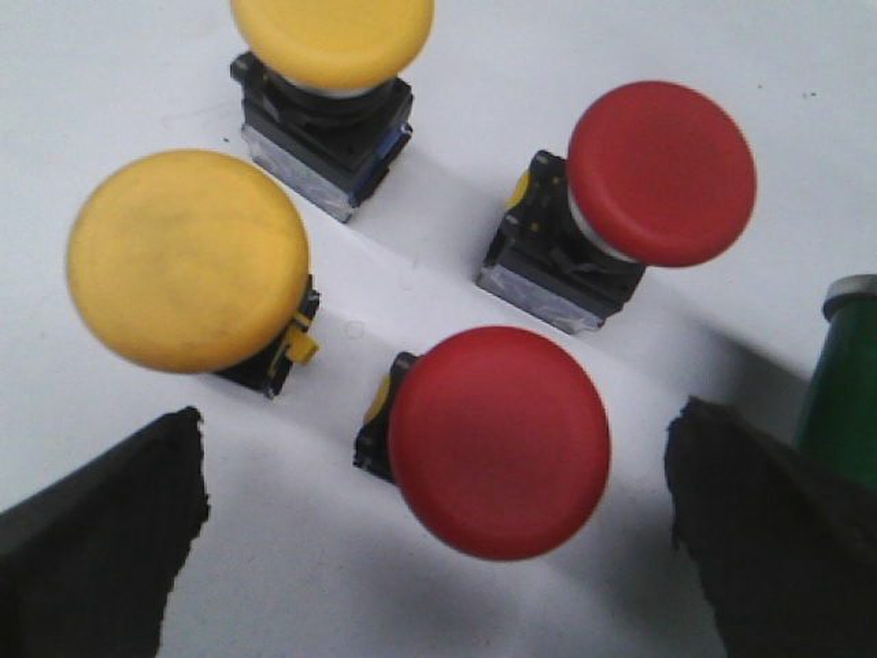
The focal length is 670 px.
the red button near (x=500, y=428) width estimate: 0.038 m.
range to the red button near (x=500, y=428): 0.112 m.
